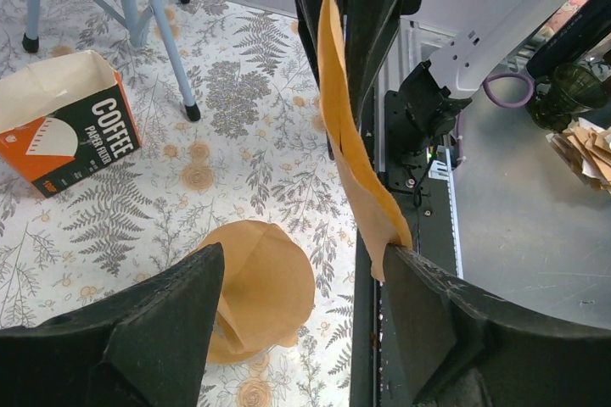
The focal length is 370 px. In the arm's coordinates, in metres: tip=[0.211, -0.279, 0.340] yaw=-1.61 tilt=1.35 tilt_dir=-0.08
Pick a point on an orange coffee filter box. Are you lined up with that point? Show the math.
Orange coffee filter box: pixel (48, 119)
Where the gripper would land, going straight down: (264, 325)
Offset right in the picture ≈ -0.230 m
Offset up in the picture ≈ 0.196 m
Picture right, in the arm's axes = (cos(yaw), sin(yaw)) = (cos(-1.61), sin(-1.61)) = (-0.039, -0.999)
Picture up, in the arm's axes = (-sin(yaw), cos(yaw)) = (0.999, -0.039)
Move = offset right * picture right + offset up * picture up = -0.230 * (-0.039, -0.999) + 0.196 * (0.999, -0.039) = (0.205, 0.222) m
Target = tip + move = (0.211, -0.279) + (0.205, 0.222) = (0.416, -0.057) m
Distance to move = sqrt(0.205^2 + 0.222^2) = 0.302 m
Lined up (within 0.02 m)? 0.302 >= 0.02, so no
